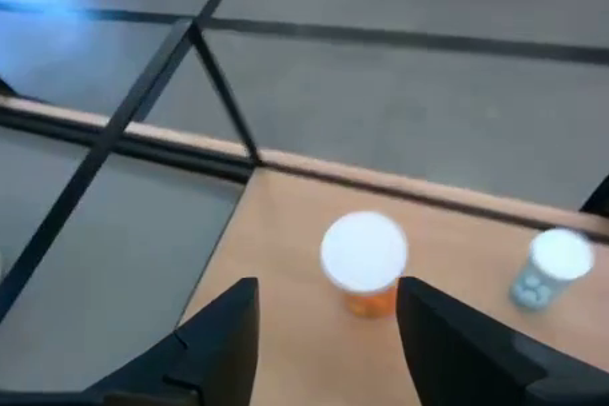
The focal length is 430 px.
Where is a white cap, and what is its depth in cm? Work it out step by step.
Location: (362, 247)
Edge pixels: (321, 252), (406, 252)
Apparent span = 406 - 321 = 85 px
Physical span: about 4.4 cm
Depth = focal length * physical span / apparent span = 430 * 4.4 / 85 = 22.3 cm
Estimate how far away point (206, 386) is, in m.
0.06
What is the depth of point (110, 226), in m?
0.41
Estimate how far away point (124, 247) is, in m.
0.40
